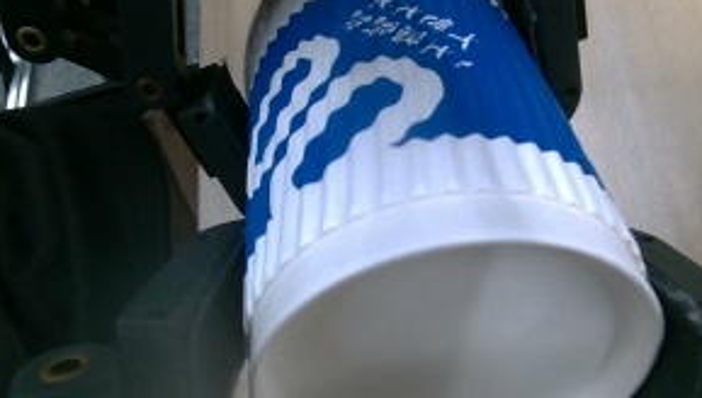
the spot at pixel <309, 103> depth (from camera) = 7.1 cm
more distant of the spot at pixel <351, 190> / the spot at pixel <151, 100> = The spot at pixel <151, 100>
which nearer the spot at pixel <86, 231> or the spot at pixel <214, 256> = The spot at pixel <214, 256>
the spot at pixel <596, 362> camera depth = 6.9 cm
